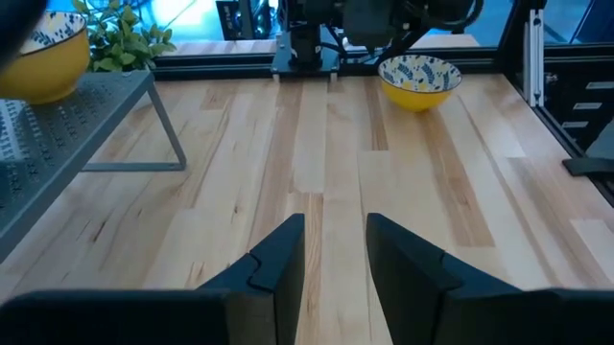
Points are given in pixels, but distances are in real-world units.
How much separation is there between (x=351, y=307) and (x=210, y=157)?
276 mm

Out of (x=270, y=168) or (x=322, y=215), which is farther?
(x=270, y=168)

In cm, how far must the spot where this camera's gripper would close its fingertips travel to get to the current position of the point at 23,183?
23.6

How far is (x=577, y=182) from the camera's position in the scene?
1.197 feet

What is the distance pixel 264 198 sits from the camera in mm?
376

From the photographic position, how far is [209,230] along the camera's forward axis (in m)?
0.35

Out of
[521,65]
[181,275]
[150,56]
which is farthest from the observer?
[521,65]

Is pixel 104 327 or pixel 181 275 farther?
pixel 181 275

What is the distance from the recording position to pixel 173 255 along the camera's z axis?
32.5cm

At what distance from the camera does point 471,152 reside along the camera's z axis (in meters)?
0.41

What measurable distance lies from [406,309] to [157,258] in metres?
0.31

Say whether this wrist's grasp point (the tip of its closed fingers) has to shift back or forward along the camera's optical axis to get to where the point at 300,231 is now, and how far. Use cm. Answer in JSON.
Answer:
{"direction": "back", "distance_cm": 1.9}

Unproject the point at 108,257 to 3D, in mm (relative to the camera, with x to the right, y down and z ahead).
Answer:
(-212, 87, 327)

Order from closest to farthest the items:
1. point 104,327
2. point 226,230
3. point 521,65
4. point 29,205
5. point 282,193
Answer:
point 104,327 → point 29,205 → point 226,230 → point 282,193 → point 521,65

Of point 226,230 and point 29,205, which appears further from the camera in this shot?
point 226,230

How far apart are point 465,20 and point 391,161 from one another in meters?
0.18

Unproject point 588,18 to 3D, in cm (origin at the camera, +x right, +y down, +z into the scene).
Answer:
(194.9, -109.5, 215.0)

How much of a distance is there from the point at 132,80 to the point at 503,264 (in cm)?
41.5

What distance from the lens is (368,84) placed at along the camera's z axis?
55.4cm

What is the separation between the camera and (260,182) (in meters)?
0.40

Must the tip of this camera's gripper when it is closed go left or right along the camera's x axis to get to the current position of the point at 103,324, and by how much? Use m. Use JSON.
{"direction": "left", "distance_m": 0.034}

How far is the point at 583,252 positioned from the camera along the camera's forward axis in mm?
300

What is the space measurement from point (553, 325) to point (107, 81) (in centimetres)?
38.7

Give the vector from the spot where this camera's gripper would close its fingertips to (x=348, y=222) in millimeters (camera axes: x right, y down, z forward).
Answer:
(34, 33, 233)

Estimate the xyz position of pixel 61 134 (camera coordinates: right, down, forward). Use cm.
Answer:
(-20.7, -3.4, 25.7)

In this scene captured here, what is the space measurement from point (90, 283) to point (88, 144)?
0.15 m

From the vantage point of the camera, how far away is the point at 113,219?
36.3cm
